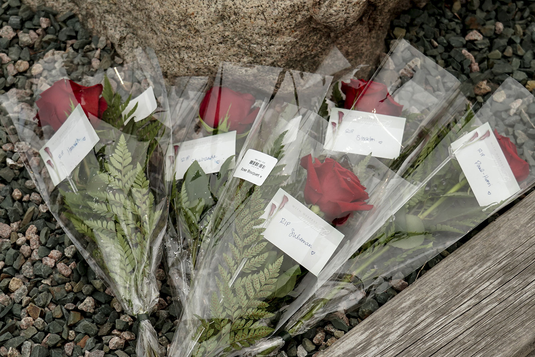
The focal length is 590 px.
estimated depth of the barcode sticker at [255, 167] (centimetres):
70.9
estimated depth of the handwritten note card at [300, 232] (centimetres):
67.6
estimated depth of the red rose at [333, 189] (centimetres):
66.2
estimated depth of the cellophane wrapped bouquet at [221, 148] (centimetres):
81.4
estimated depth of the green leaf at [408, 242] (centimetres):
71.5
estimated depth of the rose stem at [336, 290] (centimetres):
71.1
